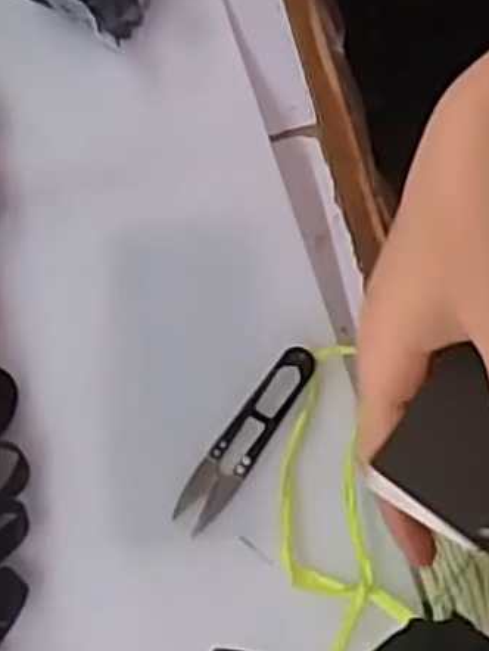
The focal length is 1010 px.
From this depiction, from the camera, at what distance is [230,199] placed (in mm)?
551

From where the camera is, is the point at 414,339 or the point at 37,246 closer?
the point at 414,339

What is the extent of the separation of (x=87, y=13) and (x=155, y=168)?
0.306ft

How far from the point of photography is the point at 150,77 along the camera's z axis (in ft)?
1.901

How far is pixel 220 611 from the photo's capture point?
0.496m

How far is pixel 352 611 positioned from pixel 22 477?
0.175 metres

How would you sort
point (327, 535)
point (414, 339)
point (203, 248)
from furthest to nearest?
point (203, 248) > point (327, 535) > point (414, 339)

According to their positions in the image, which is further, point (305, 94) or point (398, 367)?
point (305, 94)

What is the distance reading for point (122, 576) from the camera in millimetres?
506

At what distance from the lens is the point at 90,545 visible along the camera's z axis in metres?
0.510

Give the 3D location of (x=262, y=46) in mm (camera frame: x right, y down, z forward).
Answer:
(11, -163, 581)

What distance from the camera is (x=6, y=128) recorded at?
575mm

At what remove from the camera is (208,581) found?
0.498m

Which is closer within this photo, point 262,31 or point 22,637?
point 22,637

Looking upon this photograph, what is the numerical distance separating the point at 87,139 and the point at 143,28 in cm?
7.4

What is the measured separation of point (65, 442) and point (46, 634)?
0.299 feet

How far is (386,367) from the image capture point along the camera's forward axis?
0.325 meters

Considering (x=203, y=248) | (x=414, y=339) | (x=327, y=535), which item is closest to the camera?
(x=414, y=339)

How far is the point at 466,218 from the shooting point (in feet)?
1.018

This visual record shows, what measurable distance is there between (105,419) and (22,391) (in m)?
0.045

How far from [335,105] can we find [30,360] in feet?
0.720

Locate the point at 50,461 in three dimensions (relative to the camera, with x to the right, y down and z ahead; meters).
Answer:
(-0.095, 0.067, 0.521)

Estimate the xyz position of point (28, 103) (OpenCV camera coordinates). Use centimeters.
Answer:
(-12.0, -12.5, 57.8)
